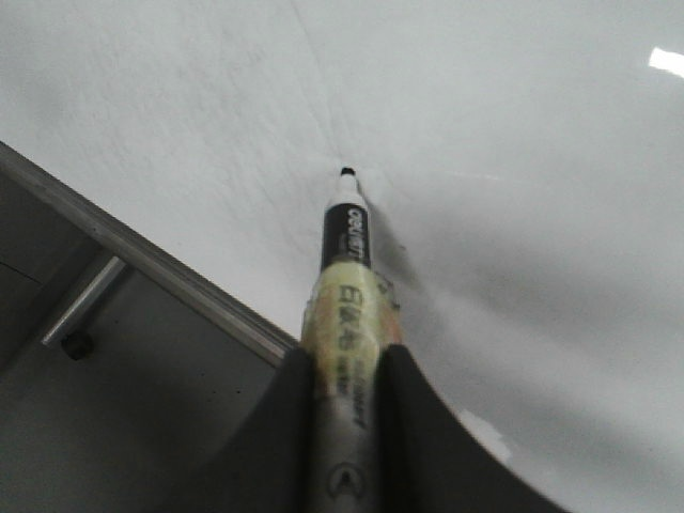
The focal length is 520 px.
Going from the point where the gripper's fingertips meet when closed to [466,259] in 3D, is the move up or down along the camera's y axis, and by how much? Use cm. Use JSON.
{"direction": "up", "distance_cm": 2.7}

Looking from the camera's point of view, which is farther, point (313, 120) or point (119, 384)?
point (119, 384)

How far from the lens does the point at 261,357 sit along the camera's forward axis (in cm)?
25.3

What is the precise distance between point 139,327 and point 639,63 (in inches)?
50.86

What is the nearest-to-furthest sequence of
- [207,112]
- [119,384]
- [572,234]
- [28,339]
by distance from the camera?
[572,234] → [207,112] → [119,384] → [28,339]

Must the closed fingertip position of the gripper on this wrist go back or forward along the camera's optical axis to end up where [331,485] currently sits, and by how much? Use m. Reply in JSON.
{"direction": "back", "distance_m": 0.027}

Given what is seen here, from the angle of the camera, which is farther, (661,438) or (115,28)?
(115,28)

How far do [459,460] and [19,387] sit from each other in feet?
4.805

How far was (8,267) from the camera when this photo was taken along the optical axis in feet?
3.874

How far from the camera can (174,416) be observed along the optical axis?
3.778 feet

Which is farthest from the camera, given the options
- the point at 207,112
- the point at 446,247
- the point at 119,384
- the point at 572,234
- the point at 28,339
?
the point at 28,339

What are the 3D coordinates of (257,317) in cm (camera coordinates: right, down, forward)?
(-4.2, 3.4, 24.5)

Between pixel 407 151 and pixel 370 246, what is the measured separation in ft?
0.132

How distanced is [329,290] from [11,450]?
139.0 cm

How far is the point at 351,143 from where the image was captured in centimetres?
18.3

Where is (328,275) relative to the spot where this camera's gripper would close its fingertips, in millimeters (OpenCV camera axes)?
(-5, -24, 17)

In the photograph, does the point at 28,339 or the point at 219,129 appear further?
the point at 28,339

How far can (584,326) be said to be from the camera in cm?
16.0

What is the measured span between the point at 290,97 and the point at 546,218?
0.098m

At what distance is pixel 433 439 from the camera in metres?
0.080

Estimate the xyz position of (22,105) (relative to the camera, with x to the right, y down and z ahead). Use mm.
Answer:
(-174, -75, 284)

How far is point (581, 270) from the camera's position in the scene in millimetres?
154

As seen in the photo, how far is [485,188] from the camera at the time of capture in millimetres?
162

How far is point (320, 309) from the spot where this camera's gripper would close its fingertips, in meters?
0.020

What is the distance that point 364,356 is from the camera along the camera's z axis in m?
0.112

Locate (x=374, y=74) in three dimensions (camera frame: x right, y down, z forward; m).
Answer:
(0.009, -0.055, 0.167)
